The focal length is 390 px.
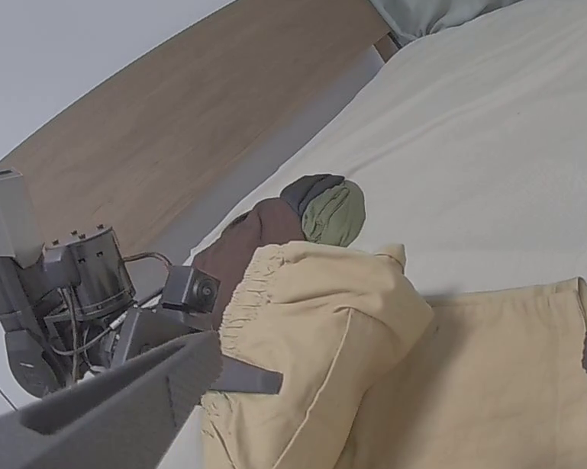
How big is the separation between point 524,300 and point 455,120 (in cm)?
43.1

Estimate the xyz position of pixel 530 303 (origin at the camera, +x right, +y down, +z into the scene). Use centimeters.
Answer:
(18.1, 6.2, 27.8)

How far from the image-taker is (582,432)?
19.8cm

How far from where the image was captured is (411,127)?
2.379ft

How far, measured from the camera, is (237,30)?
1128 millimetres

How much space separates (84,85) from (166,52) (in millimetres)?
241

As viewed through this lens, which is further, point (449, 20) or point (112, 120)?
point (449, 20)

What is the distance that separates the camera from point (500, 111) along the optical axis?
54.0 cm

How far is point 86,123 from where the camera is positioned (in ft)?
3.195

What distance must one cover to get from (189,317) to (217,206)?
874 mm

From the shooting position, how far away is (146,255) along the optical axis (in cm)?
101.5

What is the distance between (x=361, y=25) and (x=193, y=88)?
26.55 inches

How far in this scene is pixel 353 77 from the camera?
133.8cm

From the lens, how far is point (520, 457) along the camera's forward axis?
0.221 meters

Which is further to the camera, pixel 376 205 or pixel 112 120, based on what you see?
pixel 112 120

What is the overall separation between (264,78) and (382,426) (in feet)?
3.528

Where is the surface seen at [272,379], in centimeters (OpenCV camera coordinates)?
(-1.4, 8.2, 22.9)

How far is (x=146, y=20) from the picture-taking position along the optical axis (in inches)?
41.70

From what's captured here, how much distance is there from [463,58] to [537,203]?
0.655m

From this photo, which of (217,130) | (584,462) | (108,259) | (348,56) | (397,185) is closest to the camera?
(584,462)

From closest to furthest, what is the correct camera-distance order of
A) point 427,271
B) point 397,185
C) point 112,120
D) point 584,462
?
point 584,462 → point 427,271 → point 397,185 → point 112,120

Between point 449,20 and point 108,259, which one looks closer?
point 108,259

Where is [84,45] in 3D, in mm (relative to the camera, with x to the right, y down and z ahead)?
(-604, -479, 991)
